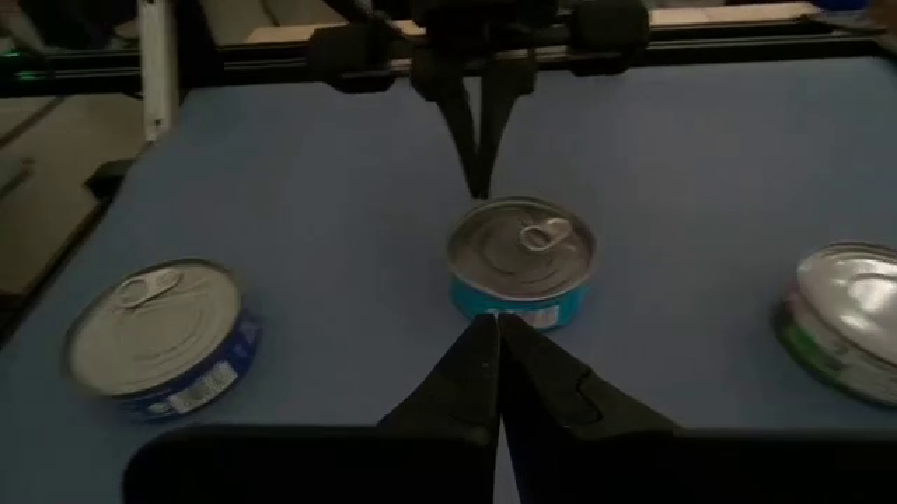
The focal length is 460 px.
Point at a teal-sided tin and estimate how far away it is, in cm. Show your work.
Location: (522, 244)
Opposite edges: (449, 248), (588, 273)
Size in pixels = √((588 - 449)² + (273 - 248)²) = 141 px
Actual size ≈ 7.8 cm
Distance from the camera = focal length × actual size / size in pixels = 460 × 7.8 / 141 = 25.4 cm
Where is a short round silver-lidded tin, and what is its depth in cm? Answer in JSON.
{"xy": [166, 331], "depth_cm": 23.0}
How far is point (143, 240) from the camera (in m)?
0.32
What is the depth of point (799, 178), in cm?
35.1
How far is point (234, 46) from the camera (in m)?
0.55
